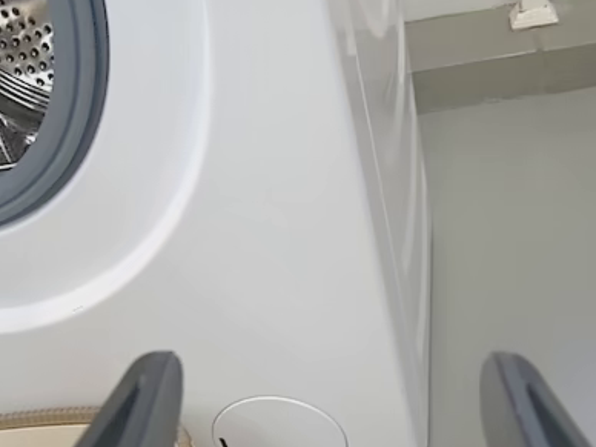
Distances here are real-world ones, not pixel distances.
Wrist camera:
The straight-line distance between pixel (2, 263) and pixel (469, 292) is 46.9 centimeters.
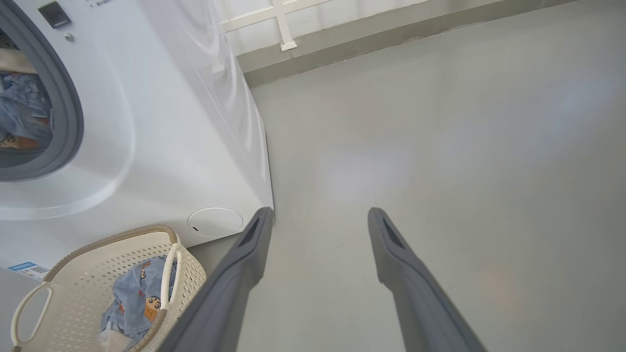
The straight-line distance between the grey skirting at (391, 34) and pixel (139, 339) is 122.7 centimeters.
